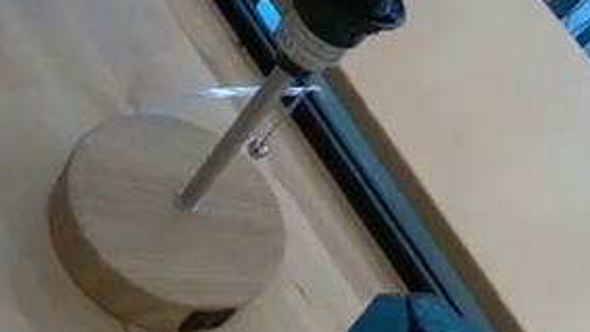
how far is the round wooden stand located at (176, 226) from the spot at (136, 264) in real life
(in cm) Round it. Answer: Close to 4 centimetres.
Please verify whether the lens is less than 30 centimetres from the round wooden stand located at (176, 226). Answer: No
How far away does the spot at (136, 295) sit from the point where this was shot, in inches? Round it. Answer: Maybe 14 inches.
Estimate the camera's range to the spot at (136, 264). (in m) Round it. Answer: About 0.37 metres from the camera.
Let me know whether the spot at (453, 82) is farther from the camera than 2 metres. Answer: No
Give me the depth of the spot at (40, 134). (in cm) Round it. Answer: It's 43 centimetres away.
